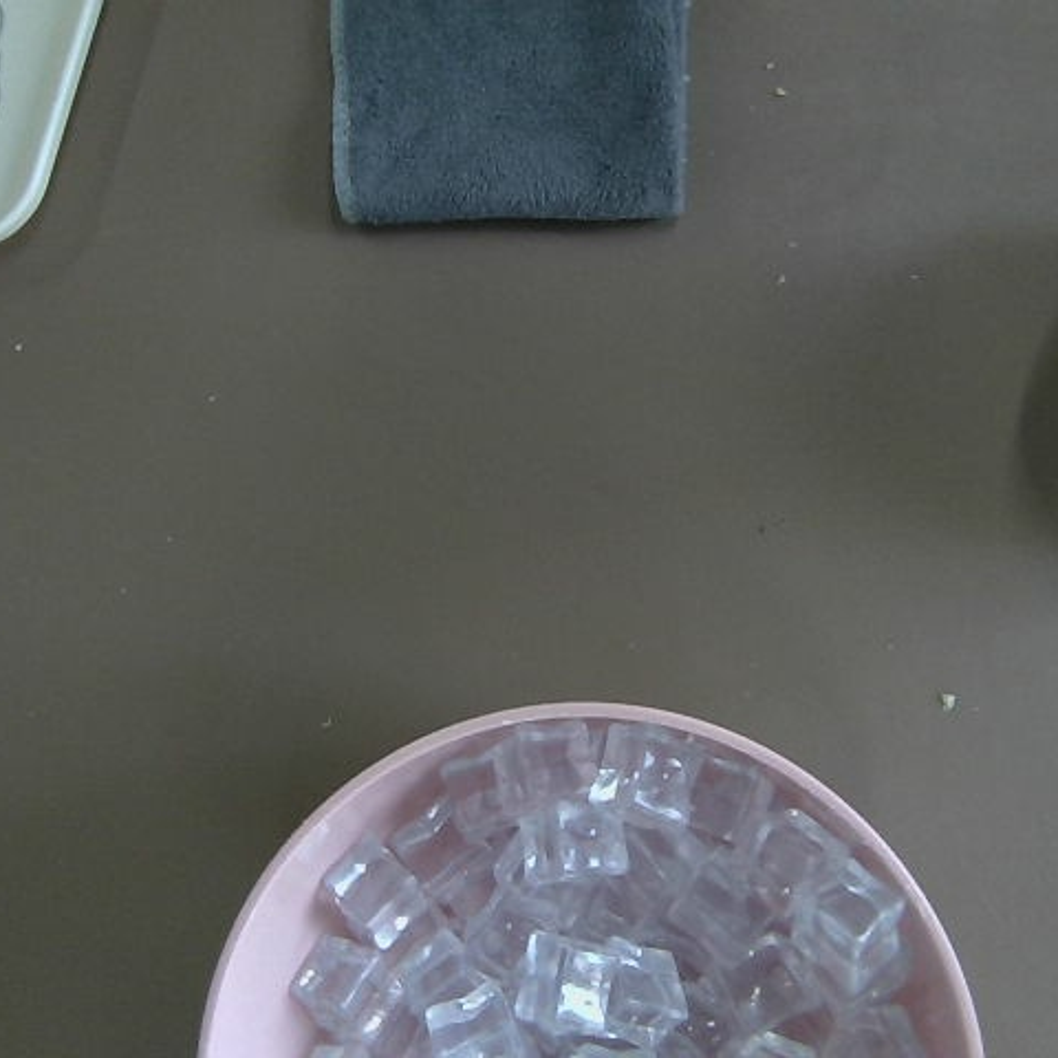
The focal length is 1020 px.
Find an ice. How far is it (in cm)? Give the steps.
Pixel: (472, 1026)
Endpoints: (426, 1020), (512, 1020)
Apparent size = 512 - 426 = 86 px
Real size: about 2.6 cm
Distance = focal length * real size / apparent size = 1020 * 2.6 / 86 = 30.8 cm
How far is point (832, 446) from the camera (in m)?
0.357
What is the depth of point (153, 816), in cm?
36.2
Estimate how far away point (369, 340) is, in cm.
36.6
